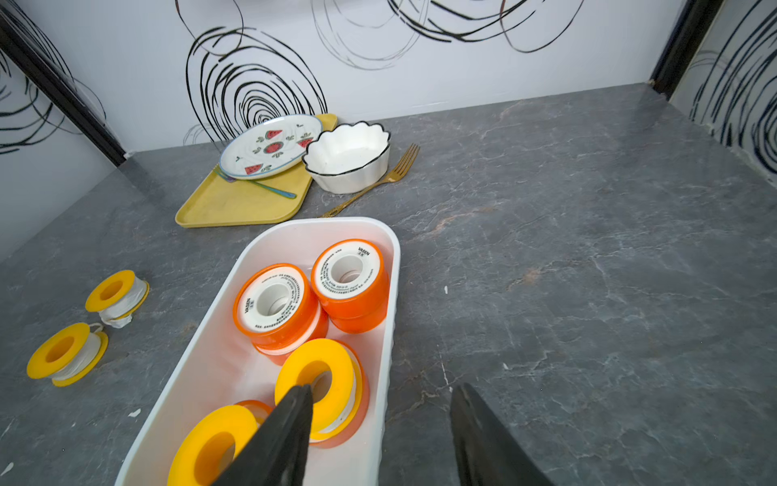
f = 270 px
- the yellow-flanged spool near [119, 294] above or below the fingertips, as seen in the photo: above
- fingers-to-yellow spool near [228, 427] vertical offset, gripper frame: down by 103 millimetres
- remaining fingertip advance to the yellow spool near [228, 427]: 51 millimetres
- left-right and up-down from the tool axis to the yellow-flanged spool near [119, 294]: left by 322 millimetres, then down by 114 millimetres
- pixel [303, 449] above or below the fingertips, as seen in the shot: below
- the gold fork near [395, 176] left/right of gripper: right
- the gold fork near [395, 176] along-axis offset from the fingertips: 354 millimetres
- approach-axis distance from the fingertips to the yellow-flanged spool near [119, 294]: 206 millimetres
